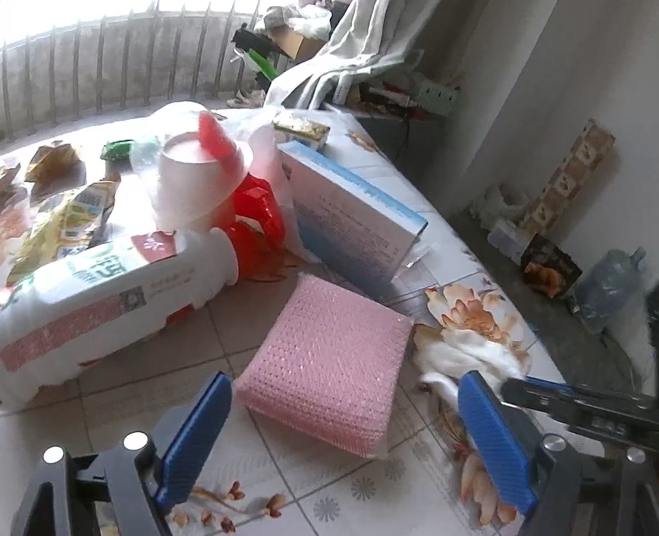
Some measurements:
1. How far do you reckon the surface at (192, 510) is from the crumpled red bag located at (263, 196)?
approx. 18.7 centimeters
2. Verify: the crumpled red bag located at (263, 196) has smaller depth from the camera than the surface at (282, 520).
nope
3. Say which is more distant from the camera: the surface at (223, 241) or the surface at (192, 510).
the surface at (223, 241)
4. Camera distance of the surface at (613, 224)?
approx. 115.5 centimeters
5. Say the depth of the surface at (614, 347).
approx. 116.8 centimeters
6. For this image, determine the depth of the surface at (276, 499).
approx. 13.5 centimeters
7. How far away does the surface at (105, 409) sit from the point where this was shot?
approx. 13.8 centimeters
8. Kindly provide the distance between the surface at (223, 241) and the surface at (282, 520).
approx. 16.2 centimeters
